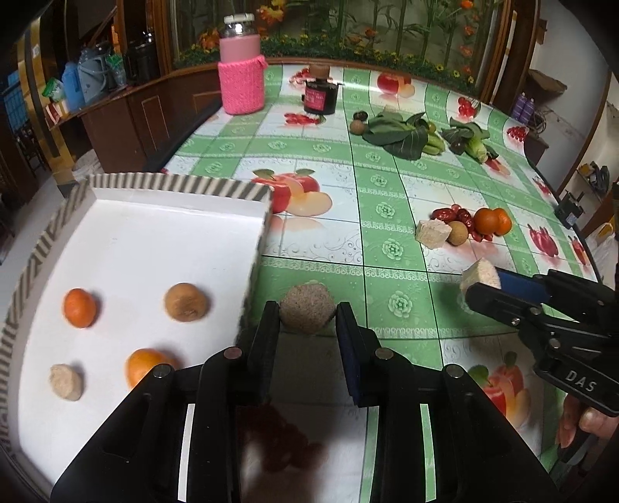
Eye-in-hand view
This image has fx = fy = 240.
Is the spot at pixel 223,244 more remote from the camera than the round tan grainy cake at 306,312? Yes
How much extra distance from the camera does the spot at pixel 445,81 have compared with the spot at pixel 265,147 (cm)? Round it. About 62 centimeters further away.
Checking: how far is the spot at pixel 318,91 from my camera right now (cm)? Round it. Roughly 33 centimeters.
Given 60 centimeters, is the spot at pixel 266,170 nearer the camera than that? Yes
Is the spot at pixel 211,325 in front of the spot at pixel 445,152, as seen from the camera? Yes
